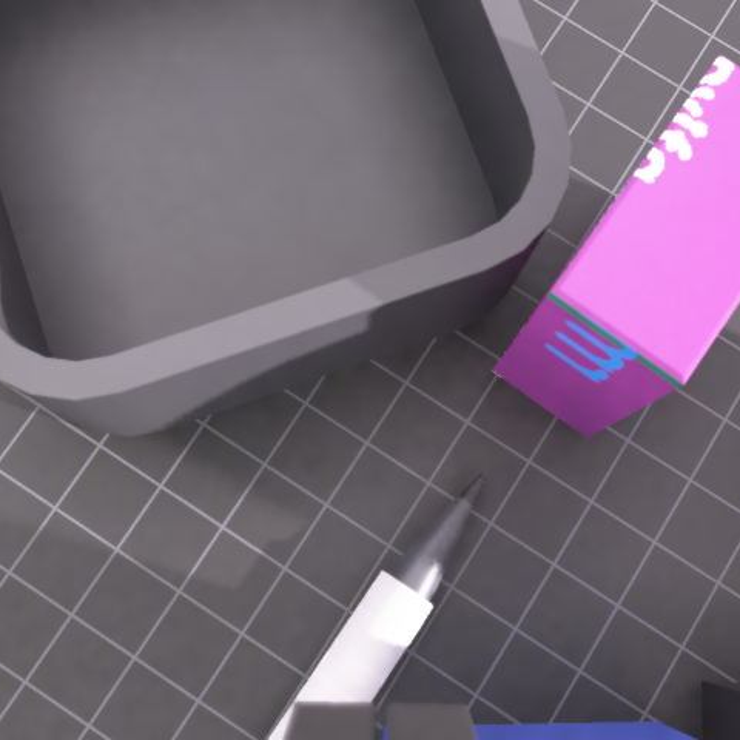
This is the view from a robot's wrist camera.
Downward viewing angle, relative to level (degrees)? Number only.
79

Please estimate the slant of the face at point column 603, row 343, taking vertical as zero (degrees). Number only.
0

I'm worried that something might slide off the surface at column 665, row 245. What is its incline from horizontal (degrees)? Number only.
0

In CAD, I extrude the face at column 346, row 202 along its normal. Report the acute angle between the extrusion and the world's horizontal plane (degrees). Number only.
90

